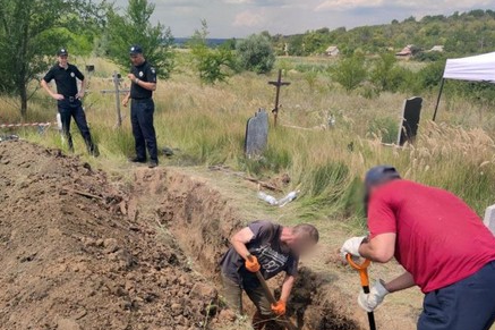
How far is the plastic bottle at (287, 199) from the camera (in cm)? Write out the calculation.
Opposite edges: (278, 206), (298, 191)
Real size: about 32.6 cm
Size in the image = sqrt((298 - 278)^2 + (206 - 191)^2) = 25 px
Focal length: about 450 px
Depth = focal length * real size / size in the image = 450 * 32.6 / 25 = 586.8 cm
